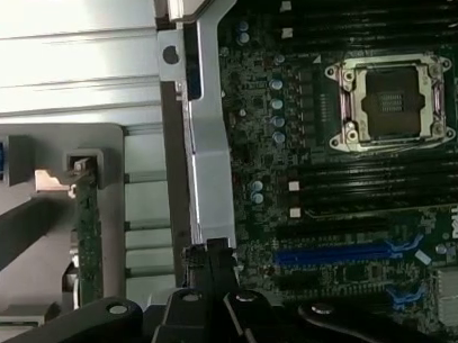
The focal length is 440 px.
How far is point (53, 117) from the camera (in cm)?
36.7
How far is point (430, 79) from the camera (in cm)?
34.6
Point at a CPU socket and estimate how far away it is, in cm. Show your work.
Position in the image: (392, 93)
Edges: (340, 106), (443, 99)
Apparent span = √((443 - 340)² + (106 - 99)²) = 103 px
True span ≈ 8.2 cm
Distance = focal length · true span / apparent span = 440 · 8.2 / 103 = 35.0 cm
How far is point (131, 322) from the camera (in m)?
0.099
